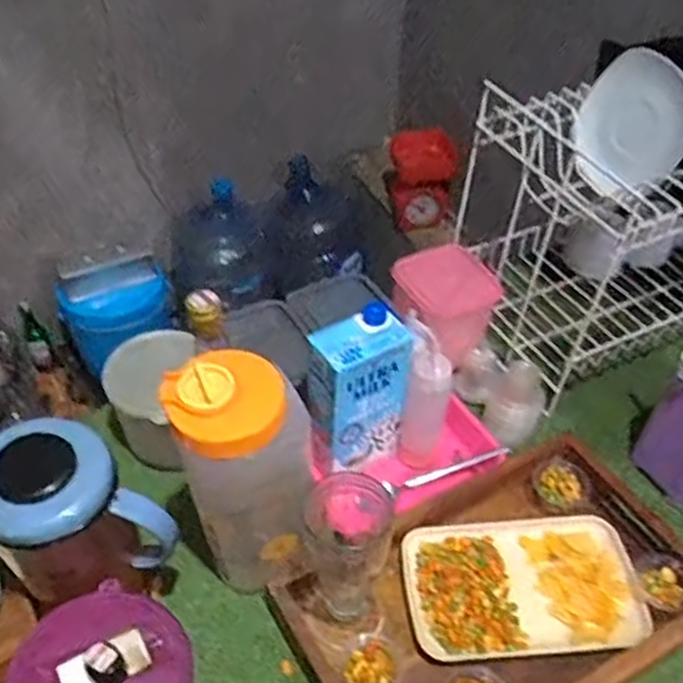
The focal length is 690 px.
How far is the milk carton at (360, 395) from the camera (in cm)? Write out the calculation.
Edge pixels: (365, 305), (365, 462)
Real span ≈ 17.1 cm
Span in pixels = 462 - 305 = 157 px
Distance from the camera = focal length × real span / span in pixels = 690 × 17.1 / 157 = 75.2 cm
